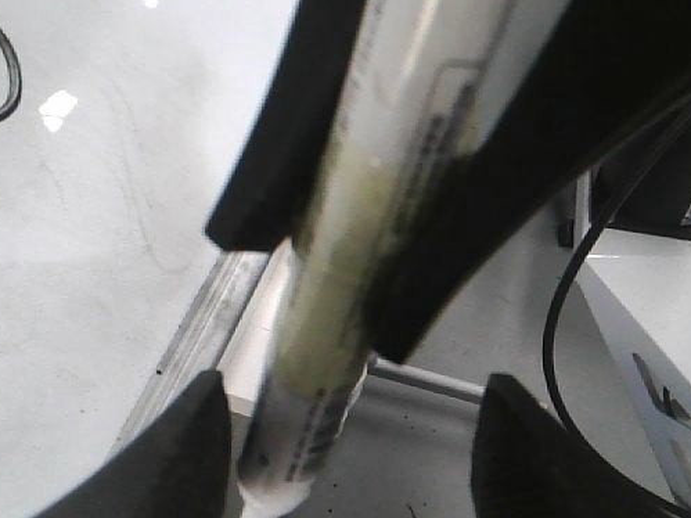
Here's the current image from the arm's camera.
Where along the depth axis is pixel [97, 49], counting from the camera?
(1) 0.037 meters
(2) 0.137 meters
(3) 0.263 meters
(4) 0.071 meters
(3) 0.263 meters
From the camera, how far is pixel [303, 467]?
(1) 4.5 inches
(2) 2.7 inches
(1) 4.5 inches
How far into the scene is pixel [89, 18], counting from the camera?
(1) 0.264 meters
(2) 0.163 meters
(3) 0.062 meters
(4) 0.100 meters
(1) 0.264 meters
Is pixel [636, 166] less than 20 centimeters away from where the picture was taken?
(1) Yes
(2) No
(2) No
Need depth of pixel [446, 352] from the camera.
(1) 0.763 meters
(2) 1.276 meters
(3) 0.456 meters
(2) 1.276 meters
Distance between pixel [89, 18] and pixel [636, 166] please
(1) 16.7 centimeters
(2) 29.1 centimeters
(2) 29.1 centimeters
